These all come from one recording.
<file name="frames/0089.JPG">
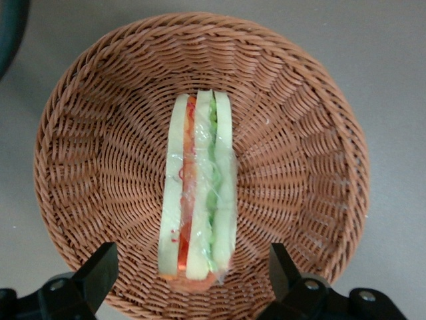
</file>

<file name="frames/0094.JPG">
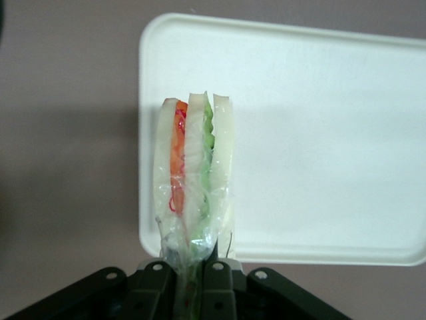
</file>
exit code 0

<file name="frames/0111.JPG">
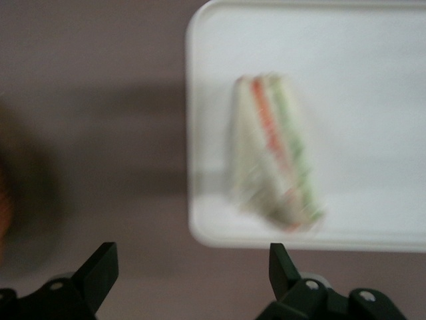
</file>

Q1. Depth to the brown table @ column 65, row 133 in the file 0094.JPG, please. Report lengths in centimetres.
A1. about 27.6 centimeters

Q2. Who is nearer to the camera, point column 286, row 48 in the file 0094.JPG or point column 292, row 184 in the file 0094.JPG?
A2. point column 286, row 48 in the file 0094.JPG

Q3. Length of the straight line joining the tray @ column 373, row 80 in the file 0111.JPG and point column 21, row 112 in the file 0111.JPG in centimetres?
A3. about 37.5 centimeters

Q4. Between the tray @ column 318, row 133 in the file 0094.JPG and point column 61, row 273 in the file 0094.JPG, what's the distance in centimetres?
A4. about 35.7 centimeters

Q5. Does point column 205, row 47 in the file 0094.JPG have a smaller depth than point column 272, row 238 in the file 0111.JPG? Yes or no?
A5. yes

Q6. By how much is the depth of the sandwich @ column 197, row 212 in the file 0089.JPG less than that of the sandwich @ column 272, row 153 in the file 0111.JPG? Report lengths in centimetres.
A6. 5.0 centimeters

